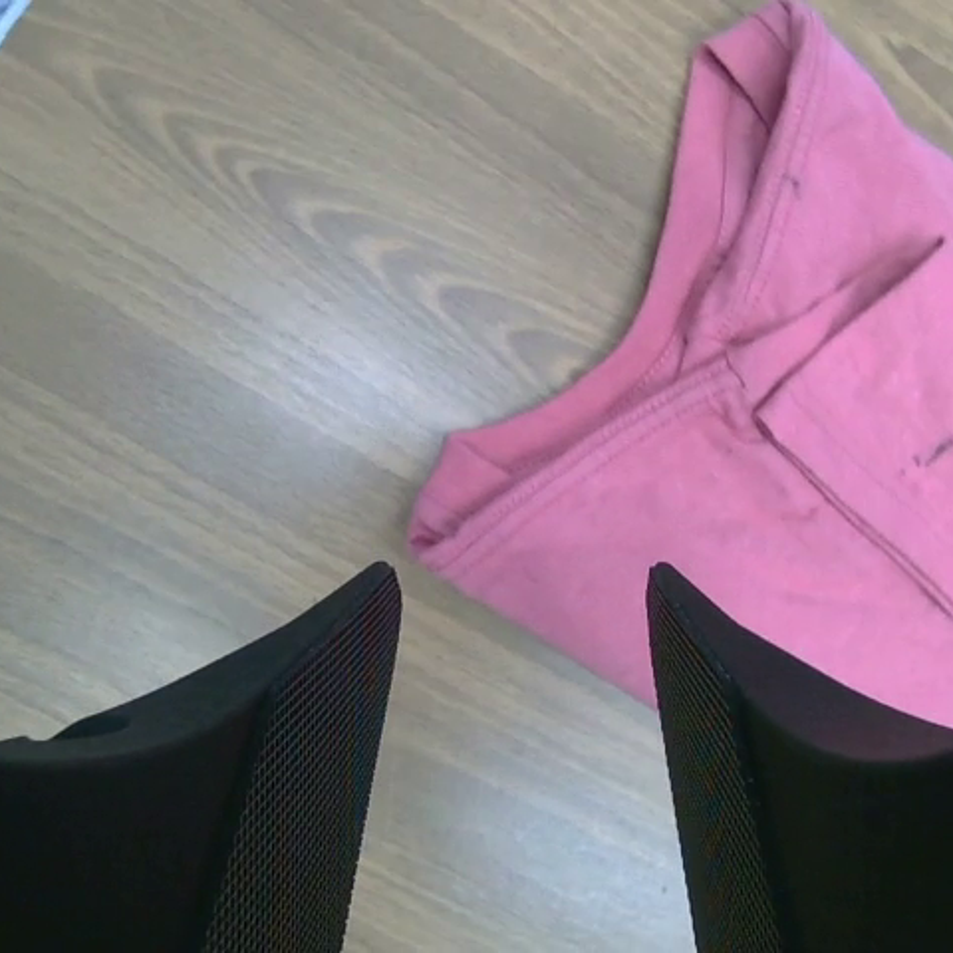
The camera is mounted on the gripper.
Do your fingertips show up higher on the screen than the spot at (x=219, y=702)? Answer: Yes.
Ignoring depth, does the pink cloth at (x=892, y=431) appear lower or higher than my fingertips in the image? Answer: In the image, the pink cloth at (x=892, y=431) appears higher than the fingertips.
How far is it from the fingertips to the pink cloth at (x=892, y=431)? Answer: Estimated at 19.0 cm.
